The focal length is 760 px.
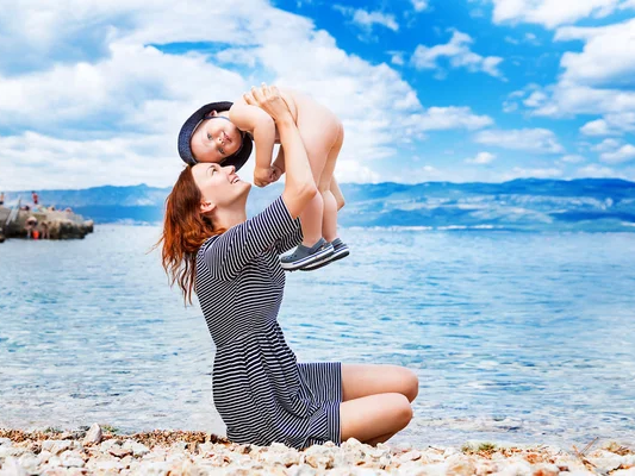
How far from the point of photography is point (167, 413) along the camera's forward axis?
4988mm

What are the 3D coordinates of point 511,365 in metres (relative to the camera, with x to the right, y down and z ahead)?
(1.79, 1.18, 7.02)

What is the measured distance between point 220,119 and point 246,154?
0.21m

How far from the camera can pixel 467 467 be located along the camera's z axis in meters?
2.32

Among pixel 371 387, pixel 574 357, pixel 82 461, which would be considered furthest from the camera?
pixel 574 357

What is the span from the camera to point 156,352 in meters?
7.27

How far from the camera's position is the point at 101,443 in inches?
126

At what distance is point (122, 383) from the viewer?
5.88m

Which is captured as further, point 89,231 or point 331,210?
point 89,231

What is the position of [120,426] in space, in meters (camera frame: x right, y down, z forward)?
(-1.20, 1.16, 4.65)

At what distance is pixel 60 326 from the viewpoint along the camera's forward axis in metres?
9.13

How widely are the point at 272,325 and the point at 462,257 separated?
24649mm

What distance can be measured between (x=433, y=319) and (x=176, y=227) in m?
7.75

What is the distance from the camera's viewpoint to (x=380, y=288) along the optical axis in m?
14.9

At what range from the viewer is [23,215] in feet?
128

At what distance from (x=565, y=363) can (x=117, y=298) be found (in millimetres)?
7817

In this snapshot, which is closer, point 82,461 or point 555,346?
point 82,461

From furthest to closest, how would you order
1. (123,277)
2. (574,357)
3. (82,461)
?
(123,277) > (574,357) > (82,461)

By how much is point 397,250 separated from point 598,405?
87.8 feet

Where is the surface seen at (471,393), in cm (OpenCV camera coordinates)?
(115, 116, 569)

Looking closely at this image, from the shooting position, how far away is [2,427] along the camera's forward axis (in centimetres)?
432

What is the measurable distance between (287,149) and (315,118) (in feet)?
0.66

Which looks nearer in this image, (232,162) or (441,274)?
(232,162)
